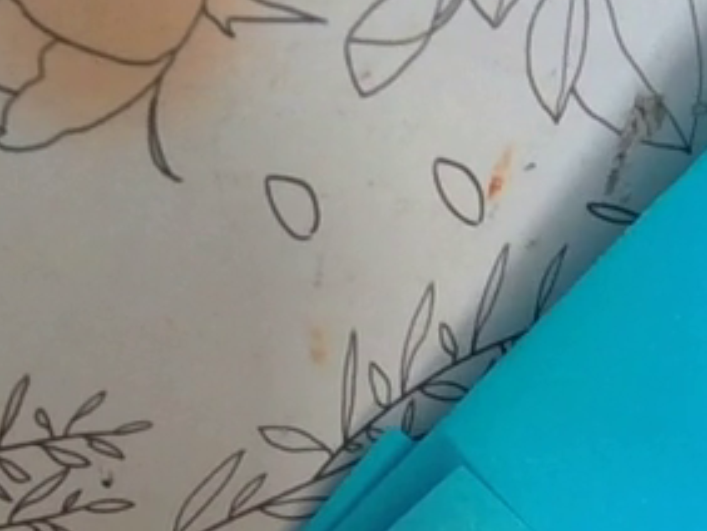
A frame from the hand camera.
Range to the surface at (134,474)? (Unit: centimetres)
about 7.3 cm

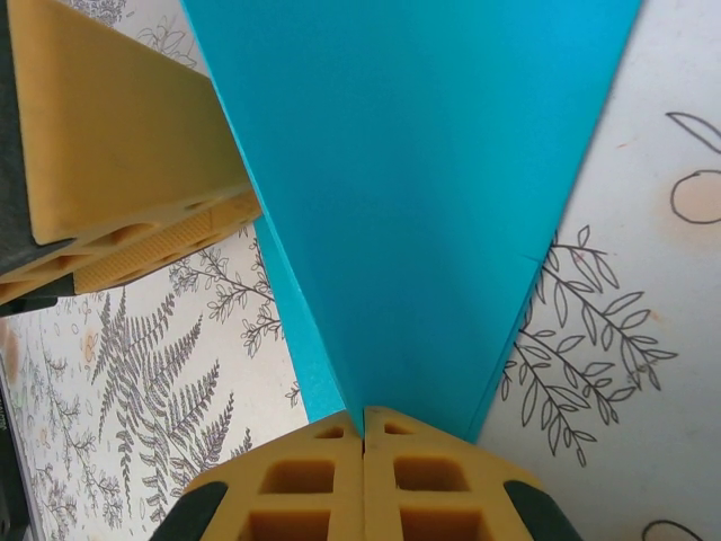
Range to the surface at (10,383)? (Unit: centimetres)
about 32.8 cm

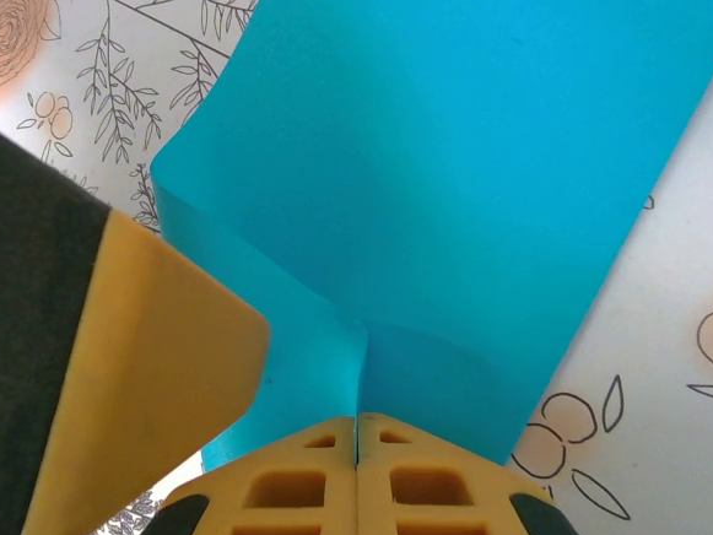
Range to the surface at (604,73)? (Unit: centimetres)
about 8.6 cm

